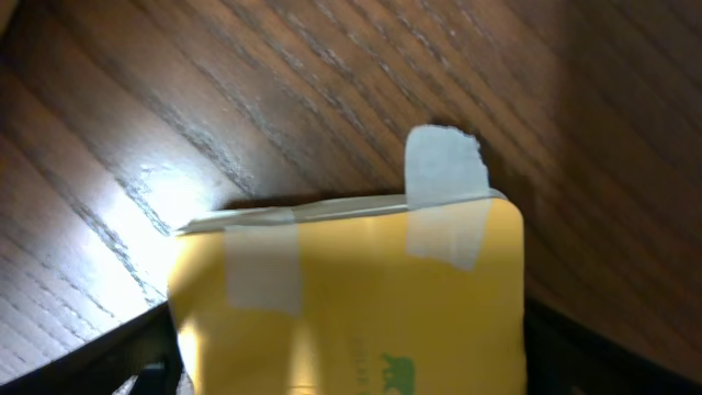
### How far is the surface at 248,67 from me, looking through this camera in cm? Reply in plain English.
Approximately 8.7 cm.

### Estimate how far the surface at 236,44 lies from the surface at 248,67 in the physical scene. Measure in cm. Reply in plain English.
I'd say 0.6 cm.

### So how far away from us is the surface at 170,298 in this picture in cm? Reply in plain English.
It's roughly 8.0 cm from the lens.

